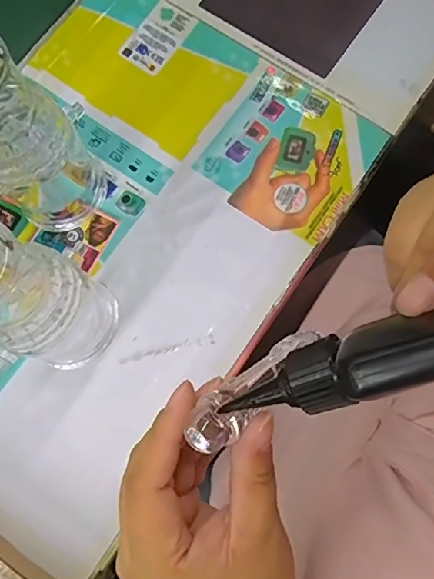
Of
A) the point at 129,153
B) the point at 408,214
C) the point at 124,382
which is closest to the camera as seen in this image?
the point at 408,214

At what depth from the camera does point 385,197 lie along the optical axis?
679mm

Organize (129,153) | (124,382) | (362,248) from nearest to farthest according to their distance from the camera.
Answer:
(124,382), (129,153), (362,248)

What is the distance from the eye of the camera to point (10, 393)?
0.418 meters

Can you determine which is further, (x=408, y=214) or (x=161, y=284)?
(x=161, y=284)

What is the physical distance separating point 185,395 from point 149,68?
38.0 centimetres

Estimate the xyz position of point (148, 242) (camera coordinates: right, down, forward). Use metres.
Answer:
(-0.060, -0.041, 0.444)

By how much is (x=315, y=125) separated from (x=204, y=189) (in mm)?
120

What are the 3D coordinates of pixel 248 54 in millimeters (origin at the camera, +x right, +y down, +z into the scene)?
(30, -225, 477)

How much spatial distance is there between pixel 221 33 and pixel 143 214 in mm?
198

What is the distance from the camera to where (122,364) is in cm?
41.7

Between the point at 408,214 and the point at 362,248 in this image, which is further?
the point at 362,248

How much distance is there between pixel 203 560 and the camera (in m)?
0.200

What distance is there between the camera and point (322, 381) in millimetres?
175

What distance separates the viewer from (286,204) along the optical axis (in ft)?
1.448

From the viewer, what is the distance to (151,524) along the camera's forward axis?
0.192 m

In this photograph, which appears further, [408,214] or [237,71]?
[237,71]

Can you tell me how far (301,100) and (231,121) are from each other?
70mm

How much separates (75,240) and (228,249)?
13.5cm

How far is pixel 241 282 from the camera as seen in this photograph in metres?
0.431

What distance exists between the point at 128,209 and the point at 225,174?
0.091m

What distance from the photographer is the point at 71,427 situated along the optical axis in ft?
1.352

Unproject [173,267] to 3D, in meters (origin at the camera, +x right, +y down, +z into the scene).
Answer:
(-0.037, -0.019, 0.436)
